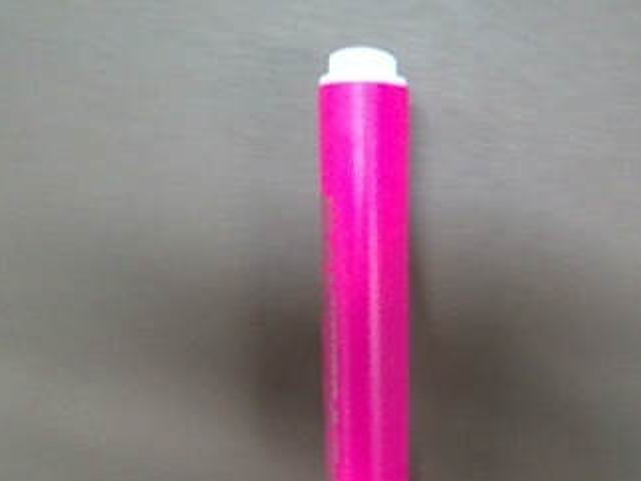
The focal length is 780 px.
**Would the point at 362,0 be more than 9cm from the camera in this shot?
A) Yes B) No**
A) Yes

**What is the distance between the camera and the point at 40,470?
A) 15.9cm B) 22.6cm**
A) 15.9cm

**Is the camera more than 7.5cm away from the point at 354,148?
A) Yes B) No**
A) Yes

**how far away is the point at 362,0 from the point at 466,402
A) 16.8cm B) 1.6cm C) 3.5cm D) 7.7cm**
D) 7.7cm

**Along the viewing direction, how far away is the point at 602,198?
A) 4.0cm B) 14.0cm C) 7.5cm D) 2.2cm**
B) 14.0cm

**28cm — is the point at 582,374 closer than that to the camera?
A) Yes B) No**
A) Yes

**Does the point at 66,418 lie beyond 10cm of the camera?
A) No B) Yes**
B) Yes

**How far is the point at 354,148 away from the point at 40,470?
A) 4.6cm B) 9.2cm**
B) 9.2cm

